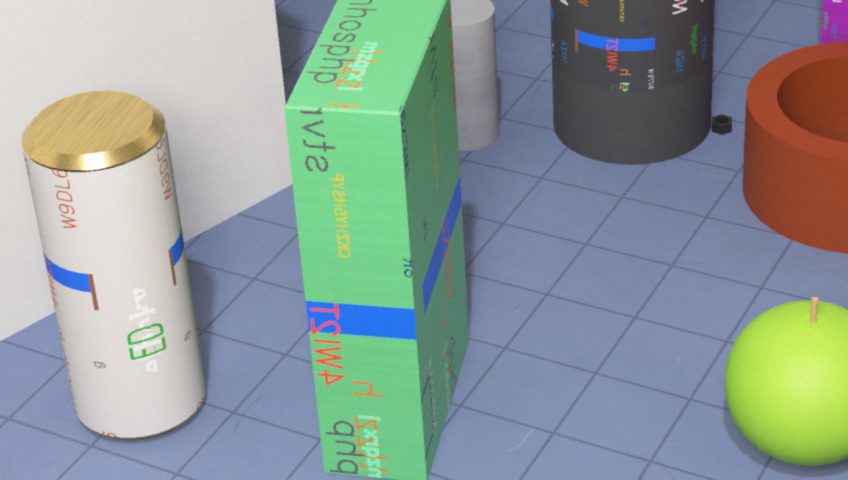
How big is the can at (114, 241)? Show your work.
True span ≈ 13.9 cm
Opposite edges: (85, 92), (154, 436)
Span in pixels = sqrt((154 - 85)^2 + (436 - 92)^2) = 351 px
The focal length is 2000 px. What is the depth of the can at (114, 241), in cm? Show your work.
Depth = focal length * true span / span in pixels = 2000 * 13.9 / 351 = 79.2 cm
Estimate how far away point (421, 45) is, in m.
0.706
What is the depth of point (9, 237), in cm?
83.4
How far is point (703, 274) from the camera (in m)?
0.864
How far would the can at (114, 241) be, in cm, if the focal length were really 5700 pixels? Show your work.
Depth = focal length * true span / span in pixels = 5700 * 13.9 / 351 = 225.7 cm
